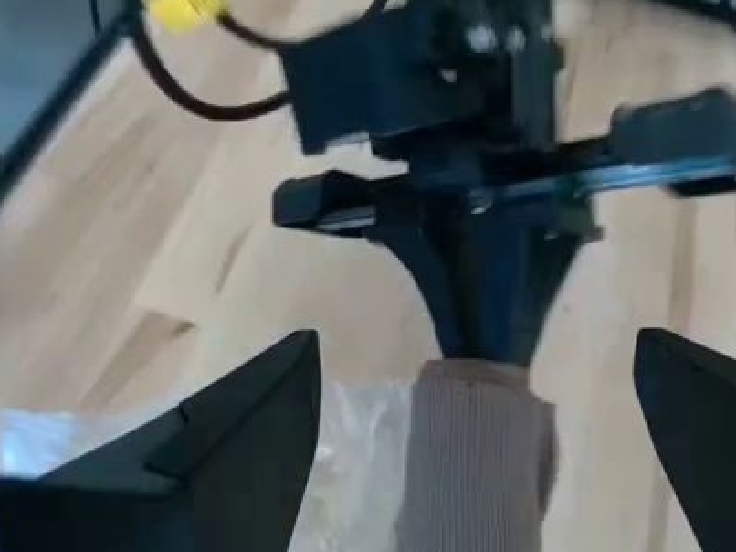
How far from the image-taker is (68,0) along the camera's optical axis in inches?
57.88

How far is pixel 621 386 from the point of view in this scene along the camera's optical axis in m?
0.33

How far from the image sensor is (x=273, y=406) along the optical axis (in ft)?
0.26

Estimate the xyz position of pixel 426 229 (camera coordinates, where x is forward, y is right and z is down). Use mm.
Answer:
(205, 21, -16)

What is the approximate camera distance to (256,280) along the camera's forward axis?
35.5cm

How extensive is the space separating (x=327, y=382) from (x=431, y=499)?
14.8cm

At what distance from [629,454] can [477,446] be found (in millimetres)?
176

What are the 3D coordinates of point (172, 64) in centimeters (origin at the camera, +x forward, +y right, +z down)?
(41.8, -13.4, -14.6)

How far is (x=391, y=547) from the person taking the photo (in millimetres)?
296

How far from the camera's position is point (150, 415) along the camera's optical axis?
32.1cm

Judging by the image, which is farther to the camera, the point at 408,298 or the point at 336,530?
the point at 408,298

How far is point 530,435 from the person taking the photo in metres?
0.20

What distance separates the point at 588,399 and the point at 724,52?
324mm

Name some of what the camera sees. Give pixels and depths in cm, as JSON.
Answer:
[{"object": "roll", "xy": [472, 467], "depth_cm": 18.7}]

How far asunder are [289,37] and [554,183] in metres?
0.31

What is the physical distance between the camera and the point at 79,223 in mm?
366

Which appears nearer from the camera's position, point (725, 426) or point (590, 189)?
point (725, 426)

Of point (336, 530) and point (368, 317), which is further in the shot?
point (368, 317)
